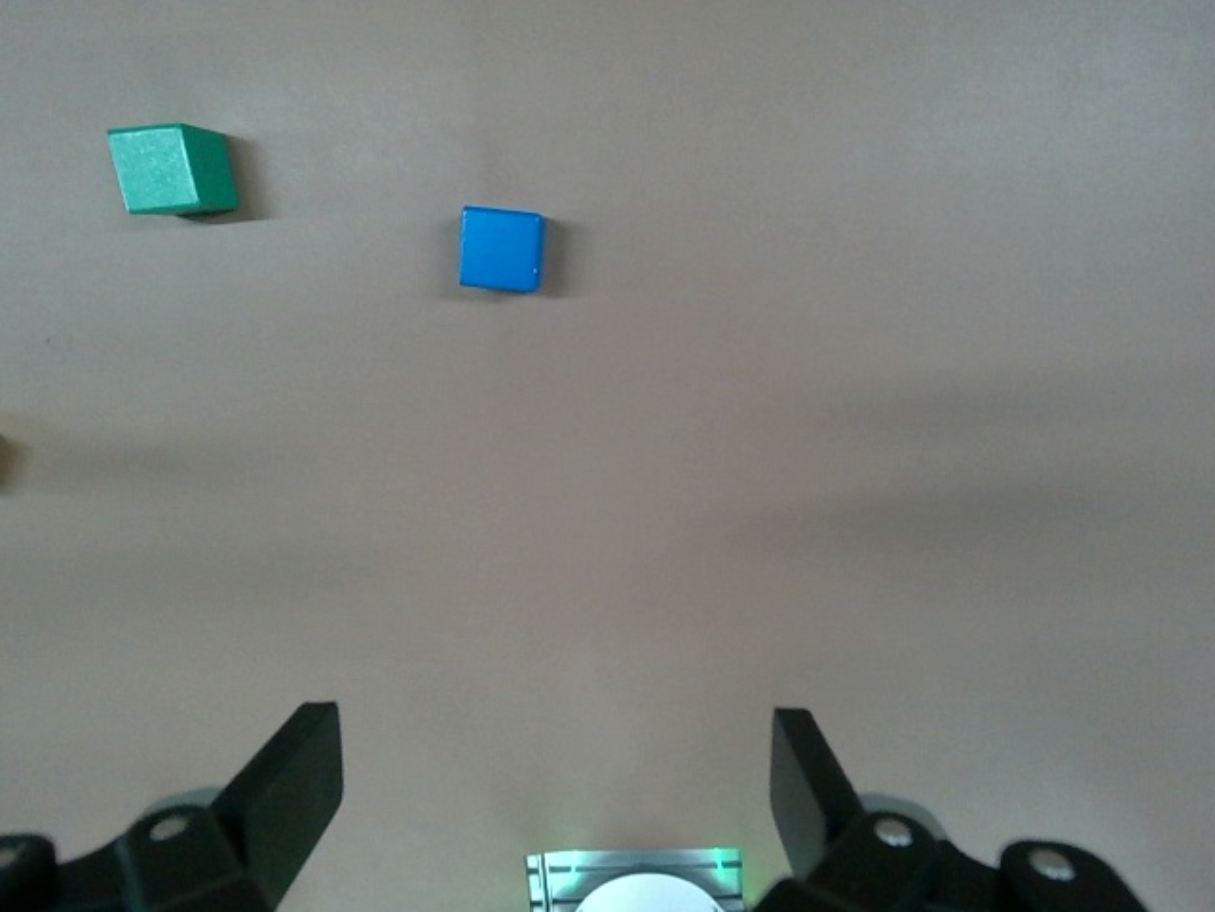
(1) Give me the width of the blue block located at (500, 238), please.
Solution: 5.0 cm
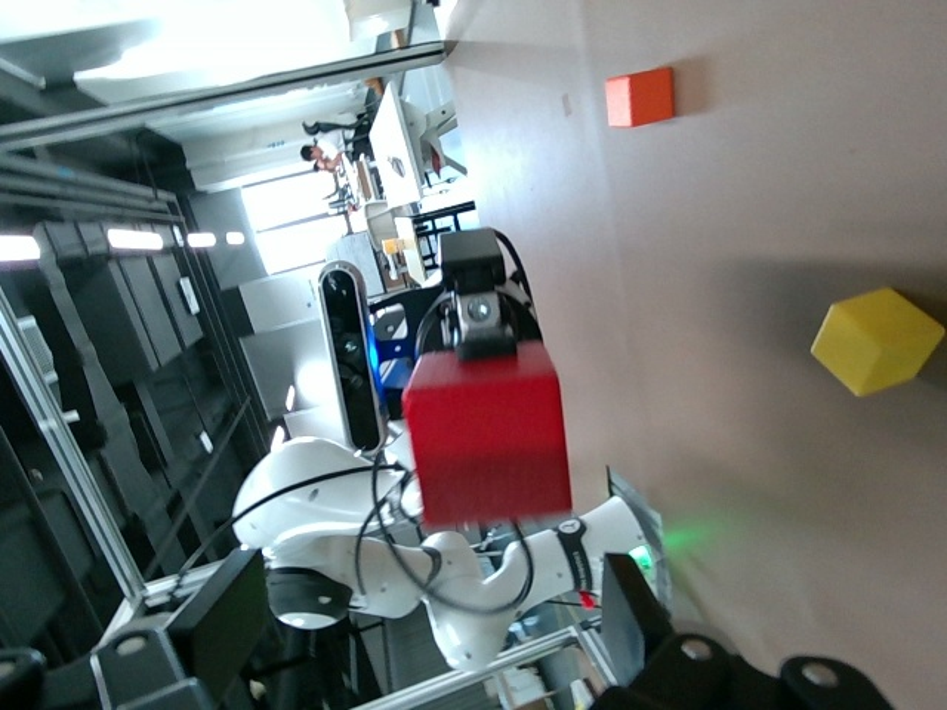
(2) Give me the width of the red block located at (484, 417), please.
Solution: 6.1 cm
